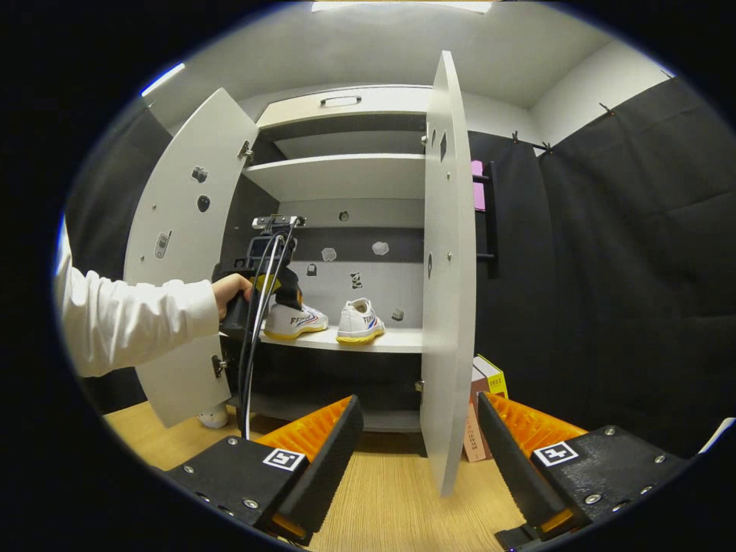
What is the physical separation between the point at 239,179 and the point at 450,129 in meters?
0.54

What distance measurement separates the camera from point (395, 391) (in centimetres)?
58.1

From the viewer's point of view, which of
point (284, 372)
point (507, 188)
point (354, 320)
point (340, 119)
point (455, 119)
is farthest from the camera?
point (507, 188)

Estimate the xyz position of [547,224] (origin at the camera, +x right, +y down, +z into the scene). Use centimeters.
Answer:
(72.7, -25.5, 79.3)

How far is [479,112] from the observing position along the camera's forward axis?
1.37 metres

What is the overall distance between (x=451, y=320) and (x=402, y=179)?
525mm

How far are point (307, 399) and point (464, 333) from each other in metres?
0.50

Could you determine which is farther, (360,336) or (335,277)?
(335,277)

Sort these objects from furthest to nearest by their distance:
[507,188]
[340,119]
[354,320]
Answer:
1. [507,188]
2. [340,119]
3. [354,320]

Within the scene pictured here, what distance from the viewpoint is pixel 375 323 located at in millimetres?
496

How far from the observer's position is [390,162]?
515 millimetres

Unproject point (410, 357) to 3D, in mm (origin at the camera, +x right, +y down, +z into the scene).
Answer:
(116, 267, 661)

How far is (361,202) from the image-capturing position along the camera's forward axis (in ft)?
2.50

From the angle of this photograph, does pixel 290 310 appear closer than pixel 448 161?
No

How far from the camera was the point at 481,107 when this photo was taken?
137.8 cm

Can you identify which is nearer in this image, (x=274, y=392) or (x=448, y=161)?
(x=448, y=161)

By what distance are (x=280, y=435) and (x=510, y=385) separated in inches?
37.47

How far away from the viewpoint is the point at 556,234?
78.9cm

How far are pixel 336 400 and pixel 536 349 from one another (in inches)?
29.64

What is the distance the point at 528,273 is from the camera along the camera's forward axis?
2.591ft

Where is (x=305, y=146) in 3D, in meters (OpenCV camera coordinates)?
(-0.221, -0.462, 0.666)

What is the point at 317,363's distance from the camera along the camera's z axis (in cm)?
69.9

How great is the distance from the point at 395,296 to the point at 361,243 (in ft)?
0.69
